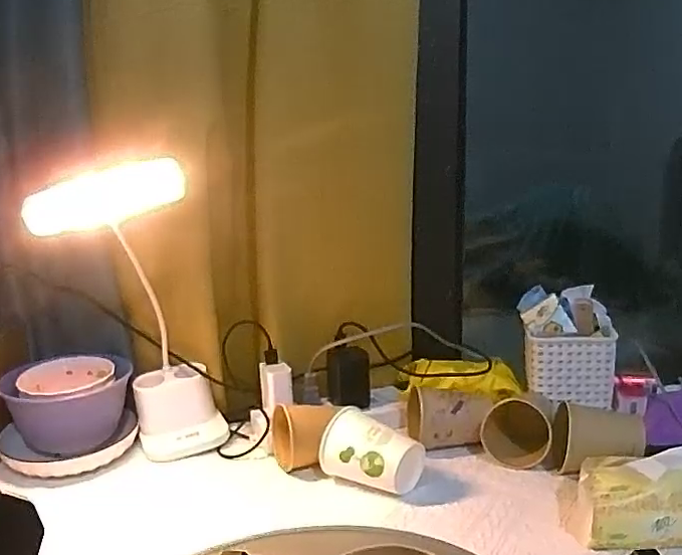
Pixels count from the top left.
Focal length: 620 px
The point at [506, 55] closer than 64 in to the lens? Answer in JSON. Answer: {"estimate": true}
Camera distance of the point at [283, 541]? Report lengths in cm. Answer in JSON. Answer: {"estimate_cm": 48.0}
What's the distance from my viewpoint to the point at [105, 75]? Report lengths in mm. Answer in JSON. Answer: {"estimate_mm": 614}
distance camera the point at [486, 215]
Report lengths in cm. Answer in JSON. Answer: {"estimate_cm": 78.3}
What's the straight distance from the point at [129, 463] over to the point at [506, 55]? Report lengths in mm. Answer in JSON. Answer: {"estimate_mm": 666}
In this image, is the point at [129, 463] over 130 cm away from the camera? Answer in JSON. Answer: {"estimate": false}
